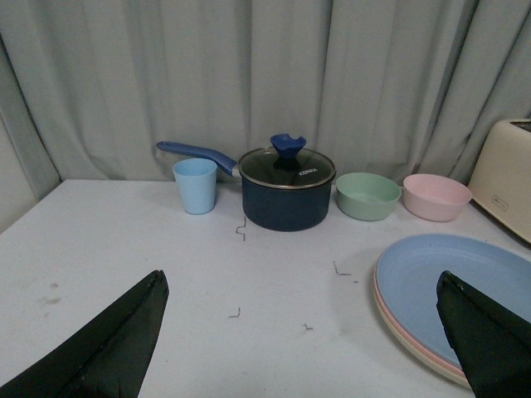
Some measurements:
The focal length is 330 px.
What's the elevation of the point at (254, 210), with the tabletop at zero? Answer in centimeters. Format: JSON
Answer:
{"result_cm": 3.2}
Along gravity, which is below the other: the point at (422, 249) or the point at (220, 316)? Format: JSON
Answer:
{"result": "point at (220, 316)"}
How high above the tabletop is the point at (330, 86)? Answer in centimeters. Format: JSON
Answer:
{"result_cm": 21.4}
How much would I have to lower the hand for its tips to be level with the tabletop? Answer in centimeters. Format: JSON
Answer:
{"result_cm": 25.7}
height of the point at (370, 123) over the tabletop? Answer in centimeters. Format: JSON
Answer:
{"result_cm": 14.8}
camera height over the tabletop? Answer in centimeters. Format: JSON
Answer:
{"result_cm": 32.7}
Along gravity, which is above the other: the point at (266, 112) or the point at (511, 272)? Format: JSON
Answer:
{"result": "point at (266, 112)"}
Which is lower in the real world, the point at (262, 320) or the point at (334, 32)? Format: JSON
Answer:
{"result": "point at (262, 320)"}
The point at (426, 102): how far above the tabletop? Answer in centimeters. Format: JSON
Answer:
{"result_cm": 18.8}
